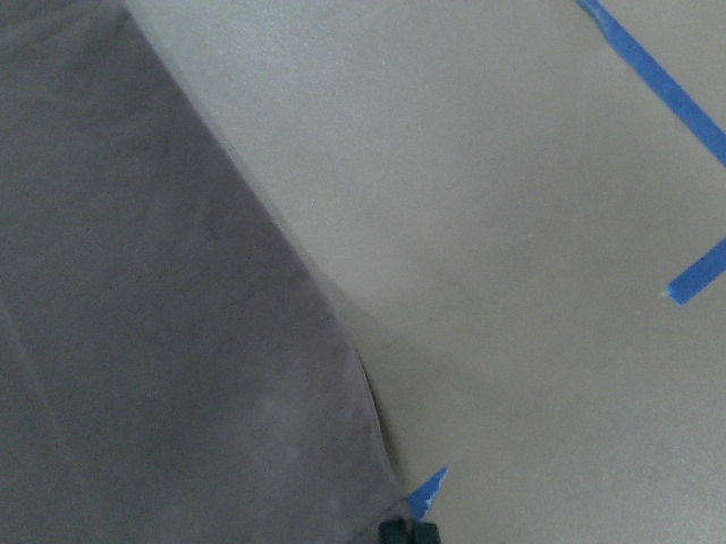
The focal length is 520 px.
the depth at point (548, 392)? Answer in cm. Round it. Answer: about 21 cm
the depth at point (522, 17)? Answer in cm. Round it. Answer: about 24 cm
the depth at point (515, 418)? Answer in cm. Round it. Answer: about 21 cm
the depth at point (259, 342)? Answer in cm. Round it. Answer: about 23 cm
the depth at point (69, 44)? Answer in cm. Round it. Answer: about 26 cm
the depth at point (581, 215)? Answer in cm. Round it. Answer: about 22 cm
